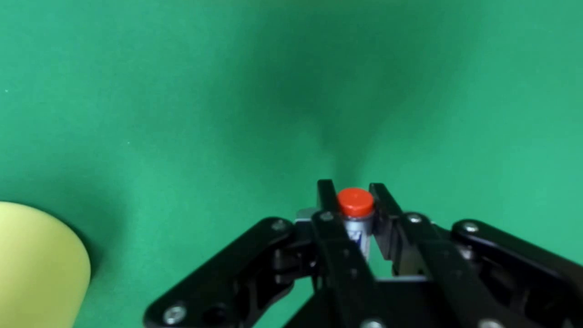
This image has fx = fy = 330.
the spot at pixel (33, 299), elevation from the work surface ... 6 cm
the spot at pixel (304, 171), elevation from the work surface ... 0 cm
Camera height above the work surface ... 19 cm
